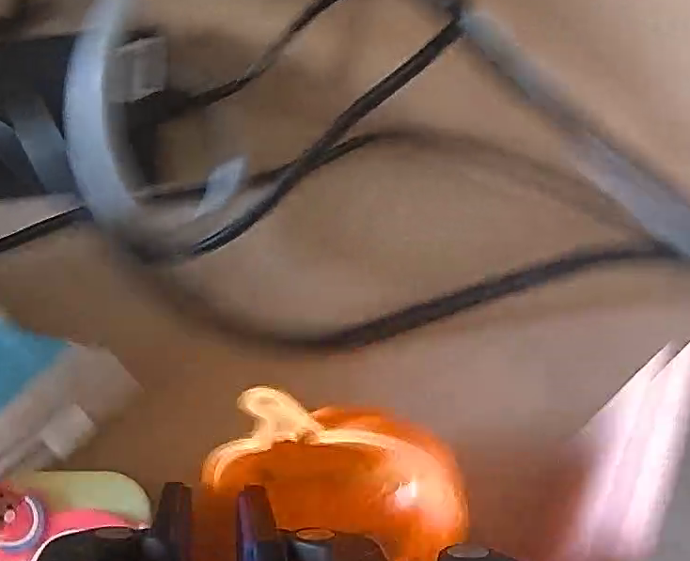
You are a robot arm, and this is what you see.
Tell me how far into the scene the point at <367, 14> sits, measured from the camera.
about 0.211 metres
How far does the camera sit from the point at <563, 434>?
about 0.199 metres
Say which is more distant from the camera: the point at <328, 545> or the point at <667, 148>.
the point at <667, 148>
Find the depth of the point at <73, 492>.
about 0.142 metres
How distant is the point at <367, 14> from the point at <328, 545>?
about 0.168 metres
